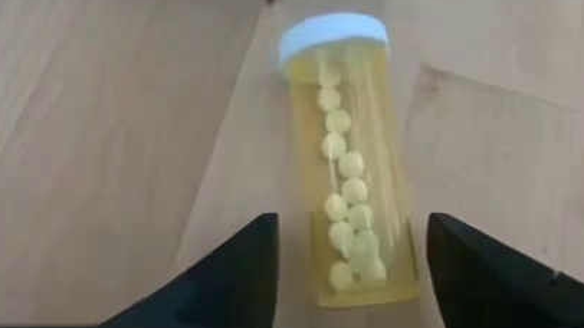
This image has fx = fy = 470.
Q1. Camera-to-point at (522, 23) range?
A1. 13.5 cm

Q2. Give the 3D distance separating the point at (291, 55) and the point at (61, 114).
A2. 5.8 cm

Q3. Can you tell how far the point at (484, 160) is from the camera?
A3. 12.2 cm

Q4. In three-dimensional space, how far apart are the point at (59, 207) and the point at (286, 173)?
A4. 5.3 cm

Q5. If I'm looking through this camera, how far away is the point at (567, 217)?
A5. 11.9 cm

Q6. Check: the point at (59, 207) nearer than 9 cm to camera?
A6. nope

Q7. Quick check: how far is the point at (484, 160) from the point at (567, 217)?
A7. 2.6 cm

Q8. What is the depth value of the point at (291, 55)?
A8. 10.8 cm

